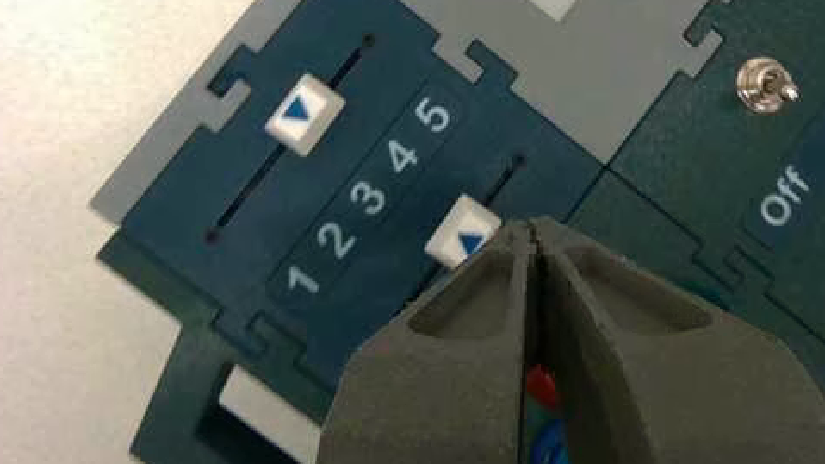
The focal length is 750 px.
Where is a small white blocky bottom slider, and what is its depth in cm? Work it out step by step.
Position in the image: (305, 114)
Edge pixels: (285, 143), (326, 84)
Apparent size = sqrt((326 - 285)**2 + (143 - 84)**2) = 72 px
Real size ~ 1.9 cm
Depth = focal length * real size / apparent size = 750 * 1.9 / 72 = 19.8 cm
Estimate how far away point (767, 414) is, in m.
0.071
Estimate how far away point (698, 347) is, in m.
0.084
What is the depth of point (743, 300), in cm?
22.4
